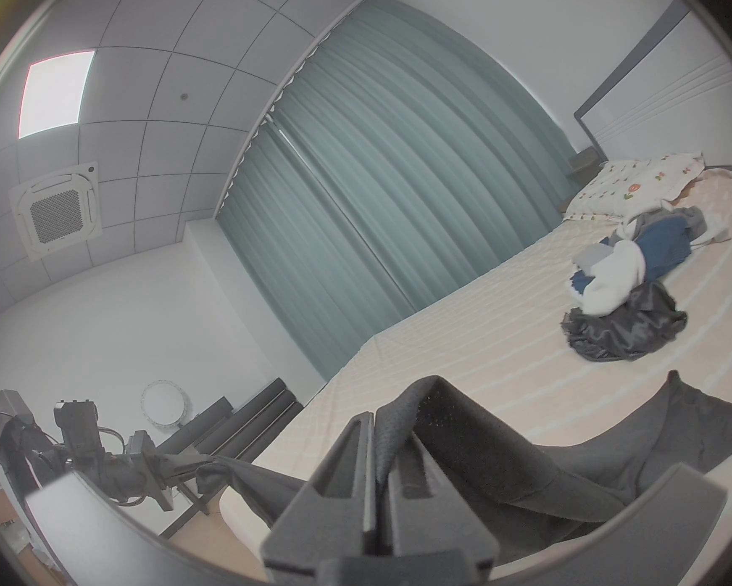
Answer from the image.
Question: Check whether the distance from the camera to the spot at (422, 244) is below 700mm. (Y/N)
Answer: N

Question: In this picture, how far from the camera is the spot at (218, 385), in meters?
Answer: 2.042

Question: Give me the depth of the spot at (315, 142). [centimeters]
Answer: 172.1

